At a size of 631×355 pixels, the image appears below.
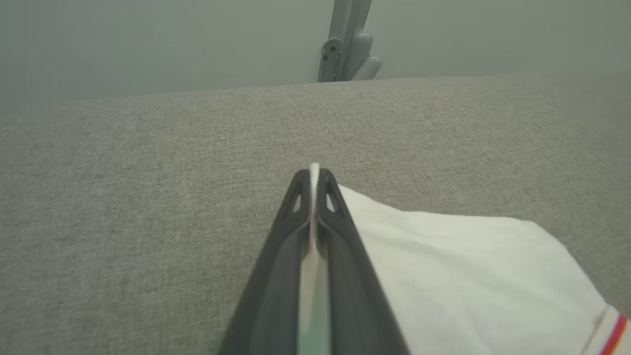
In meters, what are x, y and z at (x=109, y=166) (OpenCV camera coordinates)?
(-0.105, -0.005, 0.132)

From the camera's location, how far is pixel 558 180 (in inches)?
6.56

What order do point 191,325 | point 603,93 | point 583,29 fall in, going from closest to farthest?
1. point 191,325
2. point 603,93
3. point 583,29

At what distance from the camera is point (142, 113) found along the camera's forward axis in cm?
16.2

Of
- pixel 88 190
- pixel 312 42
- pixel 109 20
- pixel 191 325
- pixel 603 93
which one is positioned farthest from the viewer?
pixel 312 42

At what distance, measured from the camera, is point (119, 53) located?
383 millimetres

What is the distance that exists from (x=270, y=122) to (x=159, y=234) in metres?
0.088

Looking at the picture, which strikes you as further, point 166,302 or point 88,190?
point 88,190

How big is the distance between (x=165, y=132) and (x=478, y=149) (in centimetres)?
19.2

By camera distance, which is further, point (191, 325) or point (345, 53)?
point (345, 53)

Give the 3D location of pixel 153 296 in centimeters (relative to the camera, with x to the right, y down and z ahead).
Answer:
(-6.2, 4.6, 10.2)

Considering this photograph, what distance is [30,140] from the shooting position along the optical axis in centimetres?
13.8

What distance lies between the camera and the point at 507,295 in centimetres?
12.0

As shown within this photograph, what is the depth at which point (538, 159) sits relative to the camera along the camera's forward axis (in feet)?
0.577

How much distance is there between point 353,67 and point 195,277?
502mm

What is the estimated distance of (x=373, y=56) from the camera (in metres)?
0.521

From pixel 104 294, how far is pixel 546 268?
193 millimetres

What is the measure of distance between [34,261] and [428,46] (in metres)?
0.625

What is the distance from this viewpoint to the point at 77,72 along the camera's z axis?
38.9cm

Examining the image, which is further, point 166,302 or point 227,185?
point 227,185

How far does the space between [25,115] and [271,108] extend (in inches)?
5.99

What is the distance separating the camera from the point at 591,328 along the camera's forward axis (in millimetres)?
115

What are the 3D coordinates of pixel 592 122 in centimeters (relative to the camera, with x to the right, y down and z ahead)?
(22.4, -4.4, 21.4)
